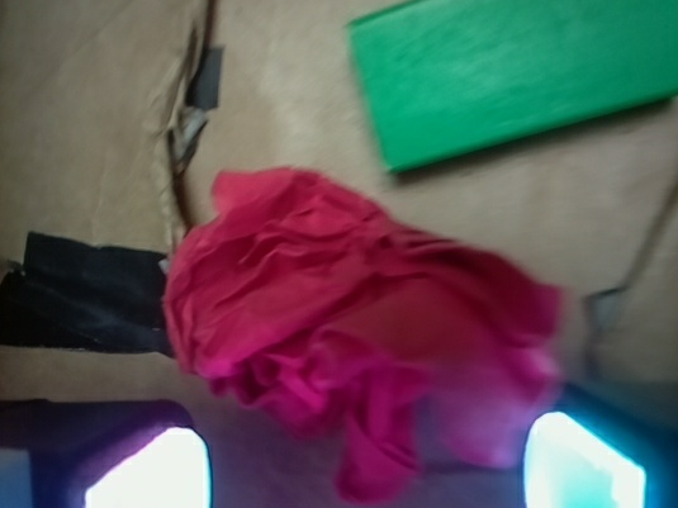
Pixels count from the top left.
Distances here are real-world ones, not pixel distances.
| the point at x=449, y=151 to the point at x=12, y=214 straight line | 0.11 metres |
| Euclidean the point at x=605, y=241–the point at x=33, y=14 | 0.14 metres |
| the point at x=197, y=151 camera distance | 0.10 metres |
| the point at x=197, y=151 distance from the point at x=100, y=267 | 0.04 metres |
| the point at x=33, y=14 depth (from camera) | 0.10 metres |
